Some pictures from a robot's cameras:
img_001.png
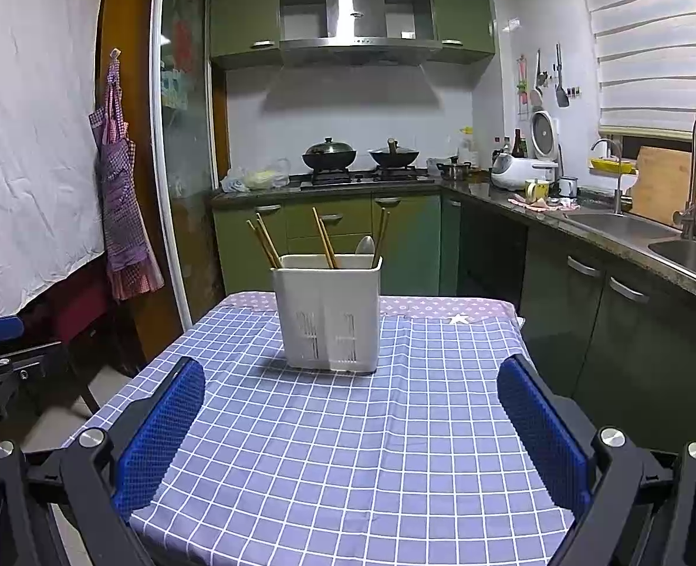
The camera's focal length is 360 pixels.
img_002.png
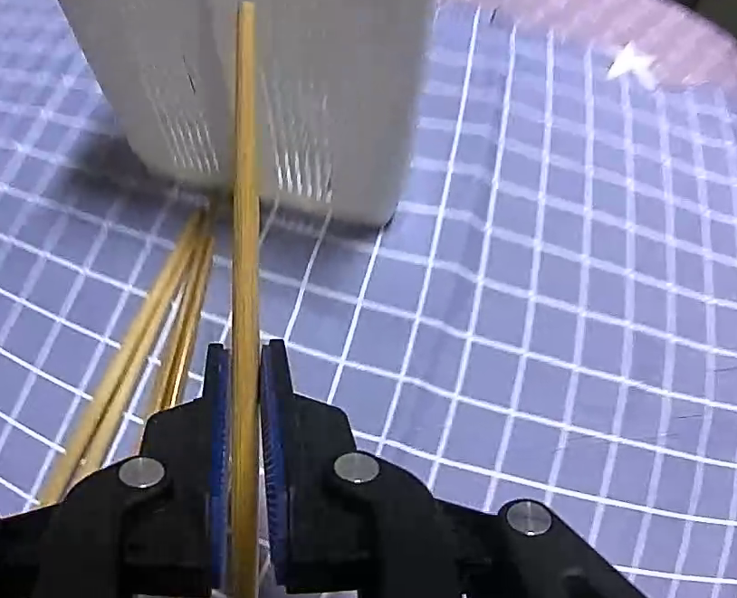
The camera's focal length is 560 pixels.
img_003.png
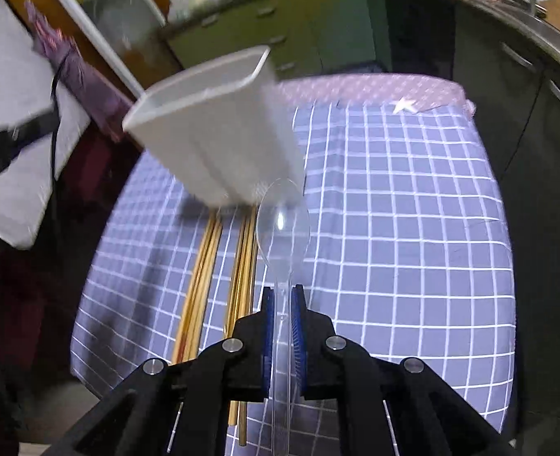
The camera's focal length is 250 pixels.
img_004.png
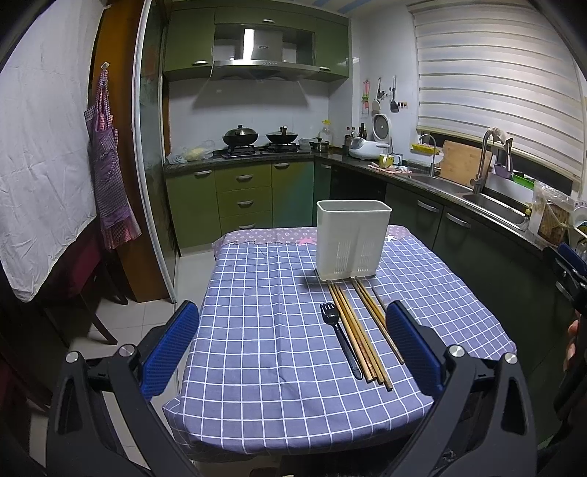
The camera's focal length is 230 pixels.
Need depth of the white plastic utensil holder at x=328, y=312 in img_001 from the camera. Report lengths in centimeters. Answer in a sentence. The camera is separated from the white plastic utensil holder at x=328, y=312 in img_001 by 48.5 cm.
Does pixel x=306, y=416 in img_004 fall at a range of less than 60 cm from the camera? yes
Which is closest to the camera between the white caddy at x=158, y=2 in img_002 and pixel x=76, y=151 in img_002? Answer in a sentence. From the camera's viewpoint, the closer of the white caddy at x=158, y=2 in img_002 and pixel x=76, y=151 in img_002 is the white caddy at x=158, y=2 in img_002.
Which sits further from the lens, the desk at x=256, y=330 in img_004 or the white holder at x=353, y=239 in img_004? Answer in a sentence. Of the pair the white holder at x=353, y=239 in img_004 and the desk at x=256, y=330 in img_004, the one farther out is the white holder.
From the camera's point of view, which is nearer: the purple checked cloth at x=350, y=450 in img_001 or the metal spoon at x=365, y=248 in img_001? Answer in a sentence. Between the purple checked cloth at x=350, y=450 in img_001 and the metal spoon at x=365, y=248 in img_001, the one more in the foreground is the purple checked cloth.
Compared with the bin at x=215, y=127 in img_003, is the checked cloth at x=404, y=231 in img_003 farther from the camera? yes
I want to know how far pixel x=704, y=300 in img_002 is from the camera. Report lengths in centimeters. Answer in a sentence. Pixel x=704, y=300 in img_002 sits 26.2 cm from the camera.
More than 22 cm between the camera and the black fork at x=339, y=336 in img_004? yes
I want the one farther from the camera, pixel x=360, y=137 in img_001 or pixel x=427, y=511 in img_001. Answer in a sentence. As for pixel x=360, y=137 in img_001 and pixel x=427, y=511 in img_001, the farther away is pixel x=360, y=137 in img_001.
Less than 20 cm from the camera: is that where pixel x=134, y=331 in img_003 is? no
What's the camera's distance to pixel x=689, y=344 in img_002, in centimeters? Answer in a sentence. Relative to the camera, pixel x=689, y=344 in img_002 sits at a depth of 25.1 cm.
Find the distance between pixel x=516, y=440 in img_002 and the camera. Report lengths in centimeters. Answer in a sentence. Pixel x=516, y=440 in img_002 sits 23.1 cm from the camera.
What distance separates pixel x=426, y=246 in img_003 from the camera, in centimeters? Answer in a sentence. Pixel x=426, y=246 in img_003 has a depth from the camera of 21.6 cm.
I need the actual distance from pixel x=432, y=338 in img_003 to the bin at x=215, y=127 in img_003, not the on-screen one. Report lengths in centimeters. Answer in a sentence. The vector from pixel x=432, y=338 in img_003 to the bin at x=215, y=127 in img_003 has a length of 25.7 cm.
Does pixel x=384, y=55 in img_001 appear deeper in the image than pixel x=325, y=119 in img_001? no
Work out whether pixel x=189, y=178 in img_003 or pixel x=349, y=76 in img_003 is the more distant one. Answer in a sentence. Of pixel x=189, y=178 in img_003 and pixel x=349, y=76 in img_003, the more distant from the viewpoint is pixel x=349, y=76 in img_003.
